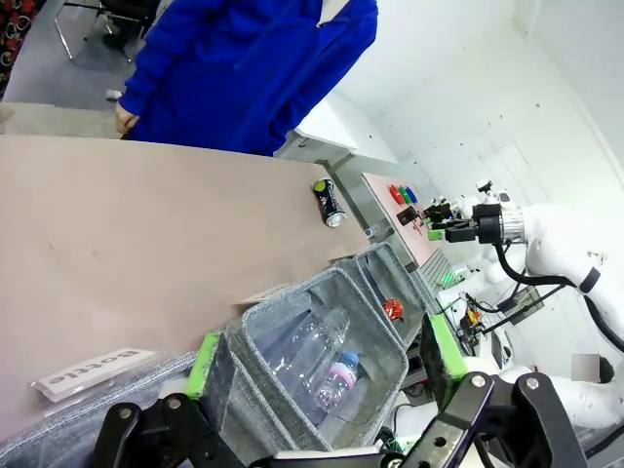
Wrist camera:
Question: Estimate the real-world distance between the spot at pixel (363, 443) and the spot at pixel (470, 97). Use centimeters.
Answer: 335.0 cm

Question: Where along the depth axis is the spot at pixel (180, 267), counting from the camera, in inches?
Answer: 18.3 in

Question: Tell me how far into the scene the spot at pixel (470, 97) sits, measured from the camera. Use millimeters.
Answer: 2957 mm

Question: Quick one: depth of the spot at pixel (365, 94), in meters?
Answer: 3.040 m

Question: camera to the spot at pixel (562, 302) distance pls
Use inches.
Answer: 105.1 in

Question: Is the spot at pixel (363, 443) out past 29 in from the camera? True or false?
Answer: false

